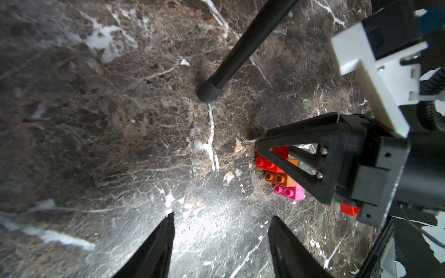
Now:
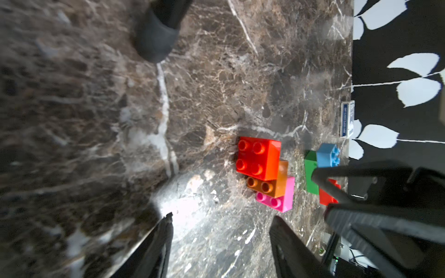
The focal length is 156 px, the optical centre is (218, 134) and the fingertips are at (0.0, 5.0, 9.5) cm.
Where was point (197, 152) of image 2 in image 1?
[230, 156]
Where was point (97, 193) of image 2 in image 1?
[179, 174]
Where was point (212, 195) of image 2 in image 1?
[240, 187]
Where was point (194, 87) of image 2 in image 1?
[228, 114]
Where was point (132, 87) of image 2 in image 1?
[196, 117]
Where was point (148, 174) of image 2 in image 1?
[202, 167]
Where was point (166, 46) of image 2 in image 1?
[215, 96]
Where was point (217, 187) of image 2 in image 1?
[243, 182]
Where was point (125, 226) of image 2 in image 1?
[190, 196]
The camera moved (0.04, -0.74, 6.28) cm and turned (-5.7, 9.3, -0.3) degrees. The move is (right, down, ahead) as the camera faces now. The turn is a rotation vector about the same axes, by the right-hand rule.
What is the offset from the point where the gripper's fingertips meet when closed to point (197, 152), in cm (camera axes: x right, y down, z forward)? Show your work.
Match in image 1: (230, 156)
Lens distortion: small, but non-square pixels can throw off triangulation
Depth ~ 11.8 cm
Right of the camera ~ -1.6 cm
Down from the camera ~ 1.2 cm
From the fingertips = (right, down, depth) - fingertips = (-1.6, 1.2, 11.8) - (0.0, 5.0, 9.5) = (-1.6, -3.8, 2.3) cm
Between the fingers? no
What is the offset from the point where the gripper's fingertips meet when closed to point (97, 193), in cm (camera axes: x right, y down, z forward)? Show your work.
Match in image 1: (179, 174)
Lens distortion: small
Without the rotation = (179, 174) rotated by (5.7, -9.3, 0.3) degrees = (152, 159)
Shift in x = 152 - 97 = 55 px
Pixels from centre = 152 - 218 = -66 px
Depth = (focal length * move right - pixels from centre * move ahead) / shift = (156 * 0.04 - (-66) * 6.28) / 55 = (6.24 - (-414.48)) / 55 = 420.72 / 55 = 7.6 cm
Right of the camera ~ -5.9 cm
Down from the camera ~ 2.7 cm
From the fingertips = (right, down, depth) - fingertips = (-5.9, 2.7, 7.6) - (0.0, 5.0, 9.5) = (-5.9, -2.3, -1.9) cm
Between the fingers? no
